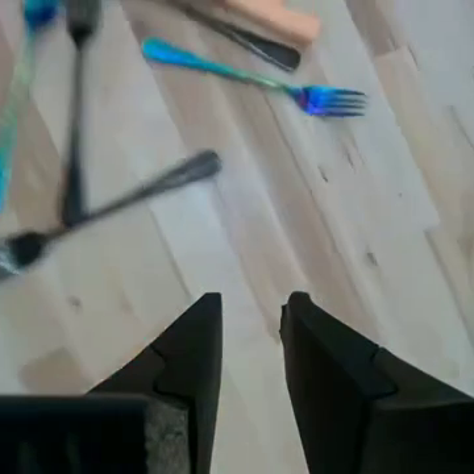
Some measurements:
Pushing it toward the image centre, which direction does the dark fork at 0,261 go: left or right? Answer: right
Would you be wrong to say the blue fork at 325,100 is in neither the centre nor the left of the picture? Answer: no
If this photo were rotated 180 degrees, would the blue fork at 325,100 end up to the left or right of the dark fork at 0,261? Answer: left
